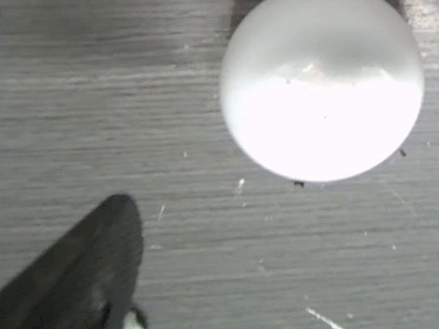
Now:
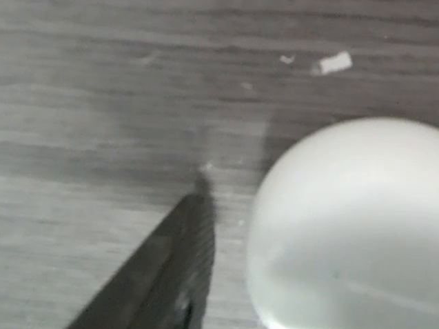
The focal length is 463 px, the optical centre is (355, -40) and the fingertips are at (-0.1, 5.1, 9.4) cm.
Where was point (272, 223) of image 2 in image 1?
[240, 65]
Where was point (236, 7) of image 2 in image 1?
out of view
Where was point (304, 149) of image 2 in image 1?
[261, 8]
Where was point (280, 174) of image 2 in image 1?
[244, 29]
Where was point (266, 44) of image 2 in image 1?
out of view
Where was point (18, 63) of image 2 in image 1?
out of view
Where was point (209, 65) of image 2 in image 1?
out of view
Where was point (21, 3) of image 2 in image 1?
out of view
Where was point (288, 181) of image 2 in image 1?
[250, 28]
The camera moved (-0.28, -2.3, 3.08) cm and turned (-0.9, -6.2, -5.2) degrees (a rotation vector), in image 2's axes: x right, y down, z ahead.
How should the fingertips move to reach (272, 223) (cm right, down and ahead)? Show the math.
Same point in image 1: (240, 65)
Lens distortion: small
Without the rotation = (240, 65) rotated by (0.9, 6.2, 5.2) degrees = (284, 47)
Disparity in y = 47 - 223 = -176 px
Pixels from centre = 47 - (-40) = 87 px
Depth = (focal length × move down - pixels from centre × move ahead) / disparity = (463 × (-2.3) - 87 × 3.08) / (-176) = (-1064.9 - 267.96) / (-176) = -1332.86 / (-176) = 7.6 cm
Right of the camera ≈ -1.4 cm
Down from the camera ≈ 4.0 cm
From the fingertips = (right, down, depth) - fingertips = (-1.4, 4.0, 7.6) - (-0.1, 5.1, 9.4) = (-1.3, -1.1, -1.8) cm
Between the fingers? maybe
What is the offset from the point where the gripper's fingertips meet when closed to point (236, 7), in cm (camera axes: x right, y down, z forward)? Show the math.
Same point in image 1: out of view, so can't triangulate
Depth ≈ 7.8 cm
Right of the camera = (x - centre x) × depth / focal length = (236 - 355) × 7.8 / 463 = -2.0 cm
Down from the camera = (y - centre y) × depth / focal length = (7 - (-40)) × 7.8 / 463 = 0.8 cm
From the fingertips = (right, down, depth) - fingertips = (-2.0, 0.8, 7.8) - (-0.1, 5.1, 9.4) = (-1.9, -4.3, -1.6) cm
Between the fingers? no
